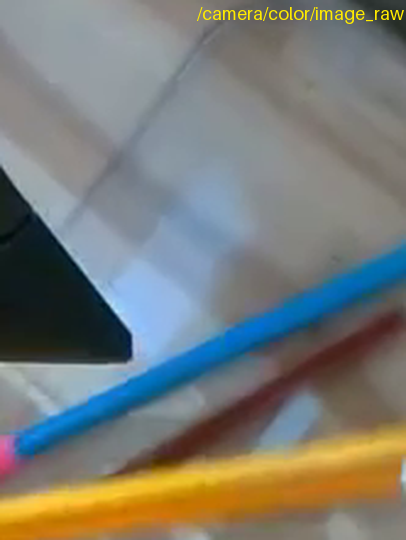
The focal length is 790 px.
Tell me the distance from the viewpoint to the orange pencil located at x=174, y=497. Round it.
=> The camera is 21 cm from the orange pencil located at x=174, y=497.
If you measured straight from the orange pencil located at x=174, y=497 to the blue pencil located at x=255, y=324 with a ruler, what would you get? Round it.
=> Close to 5 cm.
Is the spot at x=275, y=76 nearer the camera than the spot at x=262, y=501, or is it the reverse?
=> Going with the spot at x=262, y=501.
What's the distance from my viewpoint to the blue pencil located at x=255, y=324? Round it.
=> Estimated at 22 cm.
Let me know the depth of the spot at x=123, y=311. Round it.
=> Estimated at 24 cm.
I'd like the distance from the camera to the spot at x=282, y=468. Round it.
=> 21 cm.
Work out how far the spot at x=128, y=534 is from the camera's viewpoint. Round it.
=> 22 cm or so.
